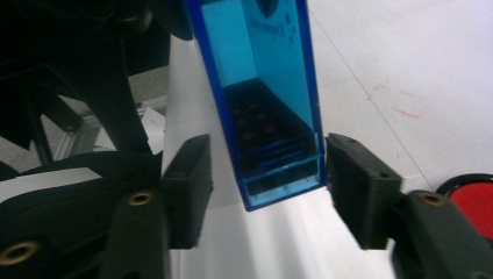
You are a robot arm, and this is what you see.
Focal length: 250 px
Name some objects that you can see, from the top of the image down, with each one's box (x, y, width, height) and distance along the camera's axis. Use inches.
- black office chair: [0, 0, 152, 163]; 13.1 in
- black office chair: [0, 77, 83, 87]; 41.3 in
- white paper: [94, 107, 72, 48]; 38.5 in
- white paper: [0, 167, 101, 35]; 9.4 in
- red round object: [449, 181, 44, 58]; 5.9 in

